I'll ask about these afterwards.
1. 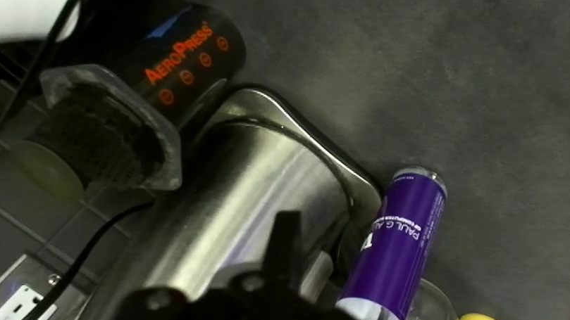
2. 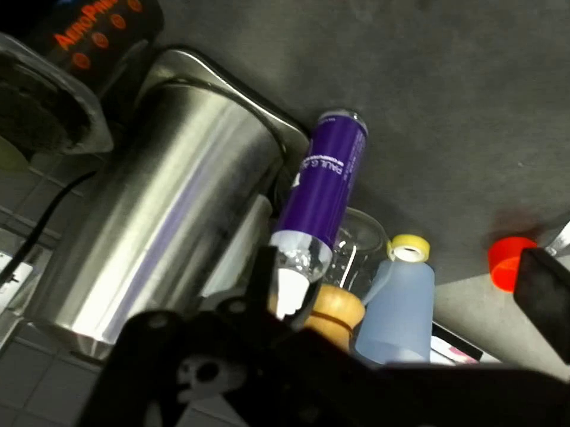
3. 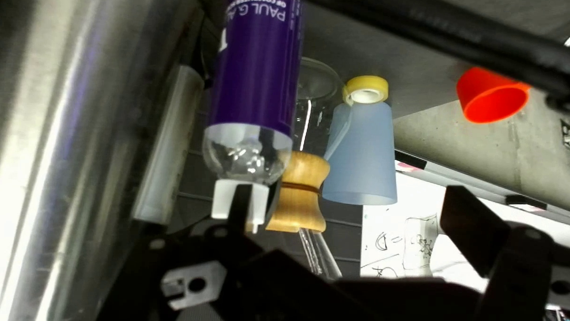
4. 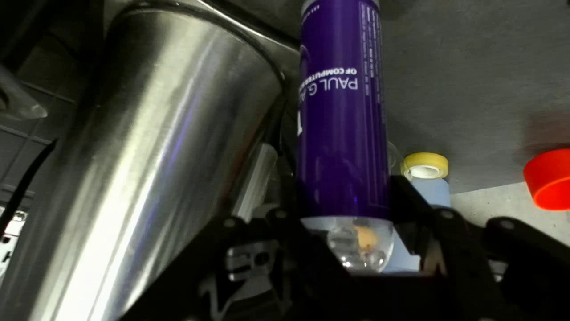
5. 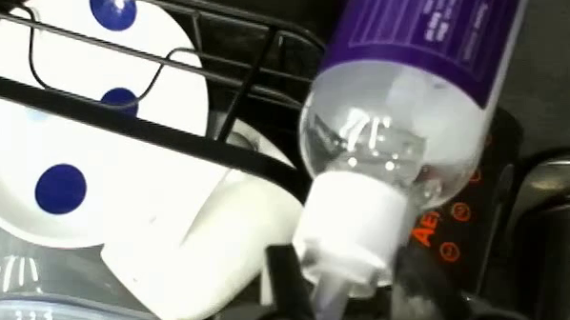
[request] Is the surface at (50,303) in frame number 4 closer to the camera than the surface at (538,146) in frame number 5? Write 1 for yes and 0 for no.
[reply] 1
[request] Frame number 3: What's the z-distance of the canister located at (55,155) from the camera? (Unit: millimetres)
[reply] Roughly 187 millimetres.
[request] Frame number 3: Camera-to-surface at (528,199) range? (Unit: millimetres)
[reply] Roughly 992 millimetres.
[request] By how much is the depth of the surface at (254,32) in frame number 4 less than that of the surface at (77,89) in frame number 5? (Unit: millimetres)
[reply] 146 millimetres.
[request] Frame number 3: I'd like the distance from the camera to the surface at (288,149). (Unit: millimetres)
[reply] Roughly 180 millimetres.
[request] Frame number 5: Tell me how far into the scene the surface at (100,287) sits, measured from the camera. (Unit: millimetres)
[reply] Roughly 402 millimetres.
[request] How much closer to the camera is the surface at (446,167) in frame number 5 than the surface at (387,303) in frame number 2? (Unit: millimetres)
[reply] 313 millimetres.
